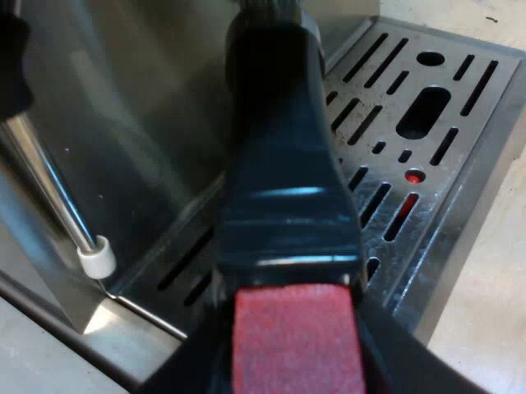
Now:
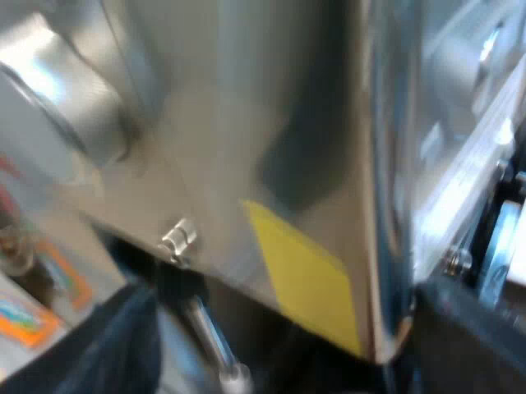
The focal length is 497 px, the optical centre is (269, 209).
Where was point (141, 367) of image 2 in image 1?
on the gripper
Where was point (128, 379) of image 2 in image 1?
on the gripper
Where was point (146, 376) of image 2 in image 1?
on the gripper
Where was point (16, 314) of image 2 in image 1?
out of view
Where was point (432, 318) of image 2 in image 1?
on the gripper
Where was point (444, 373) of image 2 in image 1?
on the gripper
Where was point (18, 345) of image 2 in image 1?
out of view
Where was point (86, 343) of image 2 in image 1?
on the gripper
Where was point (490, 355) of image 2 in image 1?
on the gripper
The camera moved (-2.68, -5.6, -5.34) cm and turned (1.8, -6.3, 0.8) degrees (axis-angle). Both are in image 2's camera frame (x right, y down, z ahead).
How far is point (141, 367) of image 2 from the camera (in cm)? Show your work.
In image 1: it moves with the camera, so can't triangulate
Depth by eye ≈ 10.7 cm
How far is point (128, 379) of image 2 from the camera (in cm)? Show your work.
In image 1: it moves with the camera, so can't triangulate
Depth by eye ≈ 10.0 cm
